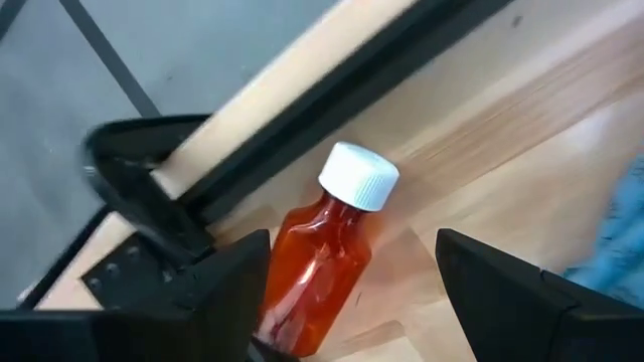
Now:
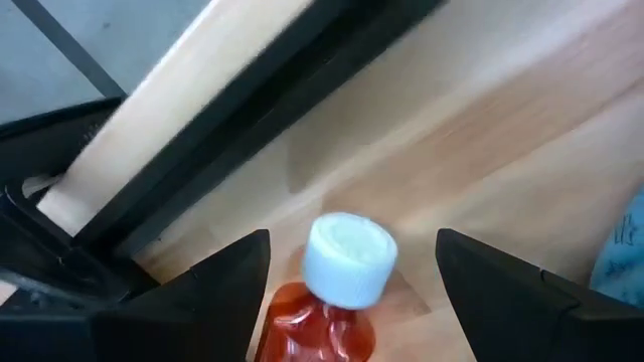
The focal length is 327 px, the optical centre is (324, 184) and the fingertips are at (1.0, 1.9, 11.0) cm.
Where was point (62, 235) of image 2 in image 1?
[166, 199]
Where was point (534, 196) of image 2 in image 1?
[532, 186]
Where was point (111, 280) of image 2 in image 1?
[196, 237]
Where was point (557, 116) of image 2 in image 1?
[553, 119]
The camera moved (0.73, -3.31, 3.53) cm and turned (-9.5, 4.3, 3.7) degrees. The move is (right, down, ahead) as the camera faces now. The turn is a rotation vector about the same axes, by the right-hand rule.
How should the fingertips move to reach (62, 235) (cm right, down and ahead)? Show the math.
Match in image 1: (166, 199)
Lens distortion: small
With the camera's turn undone = (166, 199) rotated by (9.5, -4.3, -3.7) degrees = (133, 156)
Disparity in y = 156 − 235 = -79 px
Pixels from centre = 156 − 184 = -28 px
Depth = (focal length × move down − pixels from centre × move ahead) ÷ disparity = (327 × (-3.31) − (-28) × 3.53) ÷ (-79) = (-1082.37 − (-98.84)) ÷ (-79) = -983.53 ÷ (-79) = 12.4 cm
Right of the camera ≈ -10.1 cm
Down from the camera ≈ 2.0 cm
From the fingertips = (right, down, depth) − fingertips = (-10.1, 2.0, 12.4) − (1.0, 1.9, 11.0) = (-11.1, 0.1, 1.4) cm
Would closing now pinch that exact spot? no
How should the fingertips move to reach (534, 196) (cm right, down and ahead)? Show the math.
Match in image 1: (532, 186)
Lens distortion: small
With the camera's turn undone = (532, 186) rotated by (9.5, -4.3, -3.7) degrees = (500, 120)
Disparity in y = 120 − 196 = -76 px
Pixels from centre = 120 − 184 = -64 px
Depth = (focal length × move down − pixels from centre × move ahead) ÷ disparity = (327 × (-3.31) − (-64) × 3.53) ÷ (-76) = (-1082.37 − (-225.92)) ÷ (-76) = -856.45 ÷ (-76) = 11.3 cm
Right of the camera = (x − centre x) × depth ÷ focal length = (534 − 324) × 11.3 ÷ 327 = 7.3 cm
Down from the camera = (y − centre y) × depth ÷ focal length = (196 − 184) × 11.3 ÷ 327 = 0.4 cm
From the fingertips = (right, down, depth) − fingertips = (7.3, 0.4, 11.3) − (1.0, 1.9, 11.0) = (6.3, -1.5, 0.3) cm
Would closing now pinch that exact spot? no
